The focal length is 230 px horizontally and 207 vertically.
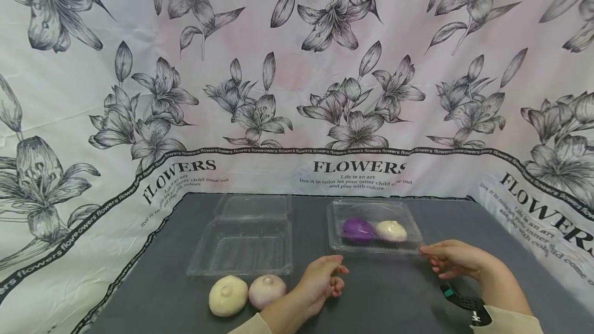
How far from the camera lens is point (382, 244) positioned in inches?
23.36

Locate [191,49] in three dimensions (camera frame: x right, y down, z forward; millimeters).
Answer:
(-240, -311, 535)

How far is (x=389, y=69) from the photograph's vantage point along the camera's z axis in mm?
571

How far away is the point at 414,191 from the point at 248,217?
55.8 centimetres

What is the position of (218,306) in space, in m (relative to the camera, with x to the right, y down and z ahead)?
(-0.145, 0.303, 0.444)

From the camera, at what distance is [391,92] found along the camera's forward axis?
60.8 cm

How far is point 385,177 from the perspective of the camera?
0.747 meters

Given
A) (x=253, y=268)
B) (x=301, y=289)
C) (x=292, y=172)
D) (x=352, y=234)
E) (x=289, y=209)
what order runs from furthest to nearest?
(x=292, y=172)
(x=289, y=209)
(x=352, y=234)
(x=253, y=268)
(x=301, y=289)

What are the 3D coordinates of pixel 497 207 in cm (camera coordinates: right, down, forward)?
(62.8, 13.7, 69.1)

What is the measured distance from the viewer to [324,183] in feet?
2.524

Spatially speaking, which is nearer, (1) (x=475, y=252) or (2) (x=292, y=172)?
(1) (x=475, y=252)

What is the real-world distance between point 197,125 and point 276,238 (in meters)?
0.425

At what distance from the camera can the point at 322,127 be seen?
0.660m

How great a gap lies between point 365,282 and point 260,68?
24.89 inches

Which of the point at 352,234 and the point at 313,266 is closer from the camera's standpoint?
the point at 313,266

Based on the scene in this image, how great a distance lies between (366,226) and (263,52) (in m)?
0.575

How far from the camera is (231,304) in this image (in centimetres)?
44.2

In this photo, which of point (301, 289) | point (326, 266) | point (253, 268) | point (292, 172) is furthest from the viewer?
point (292, 172)

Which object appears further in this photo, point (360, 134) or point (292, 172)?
point (292, 172)

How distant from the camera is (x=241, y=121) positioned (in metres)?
0.650

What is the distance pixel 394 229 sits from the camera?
0.584 metres

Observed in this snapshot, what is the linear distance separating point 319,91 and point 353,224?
1.370 ft

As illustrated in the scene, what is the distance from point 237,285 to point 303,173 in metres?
0.407
